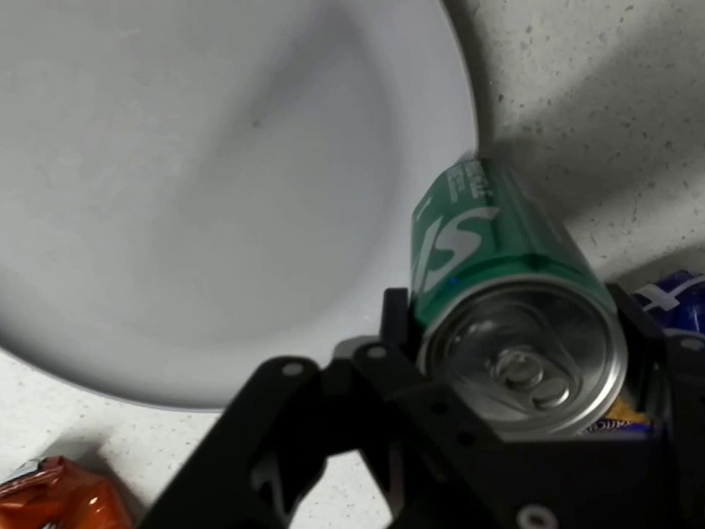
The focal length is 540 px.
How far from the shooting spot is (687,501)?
0.222 feet

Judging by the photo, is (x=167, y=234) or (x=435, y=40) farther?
(x=167, y=234)

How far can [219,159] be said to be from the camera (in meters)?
0.240

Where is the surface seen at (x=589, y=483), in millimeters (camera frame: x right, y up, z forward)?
(37, -34, 81)

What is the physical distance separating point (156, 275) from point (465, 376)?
7.14 inches

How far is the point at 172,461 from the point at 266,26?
0.855ft

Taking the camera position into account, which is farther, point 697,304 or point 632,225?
point 632,225

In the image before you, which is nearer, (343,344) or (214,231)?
(343,344)

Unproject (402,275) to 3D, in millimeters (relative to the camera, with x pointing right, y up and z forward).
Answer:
(24, -5, 254)

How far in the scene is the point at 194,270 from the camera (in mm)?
268

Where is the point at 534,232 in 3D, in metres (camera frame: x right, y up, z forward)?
(0.052, 0.009, 0.148)

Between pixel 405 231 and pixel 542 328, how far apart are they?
0.117 meters

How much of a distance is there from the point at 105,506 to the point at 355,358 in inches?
11.60

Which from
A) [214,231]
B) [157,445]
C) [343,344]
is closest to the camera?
[343,344]

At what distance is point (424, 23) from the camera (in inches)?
7.95

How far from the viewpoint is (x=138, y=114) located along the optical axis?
0.768 ft

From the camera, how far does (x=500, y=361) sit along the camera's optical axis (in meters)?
0.137

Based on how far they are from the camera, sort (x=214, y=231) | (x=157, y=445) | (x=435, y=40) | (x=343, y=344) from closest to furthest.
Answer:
(x=343, y=344), (x=435, y=40), (x=214, y=231), (x=157, y=445)

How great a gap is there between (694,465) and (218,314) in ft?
0.779

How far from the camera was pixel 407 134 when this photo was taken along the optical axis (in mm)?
227

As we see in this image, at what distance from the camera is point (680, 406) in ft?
0.283

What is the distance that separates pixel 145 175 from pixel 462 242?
0.520 ft

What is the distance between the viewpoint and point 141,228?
26.0cm
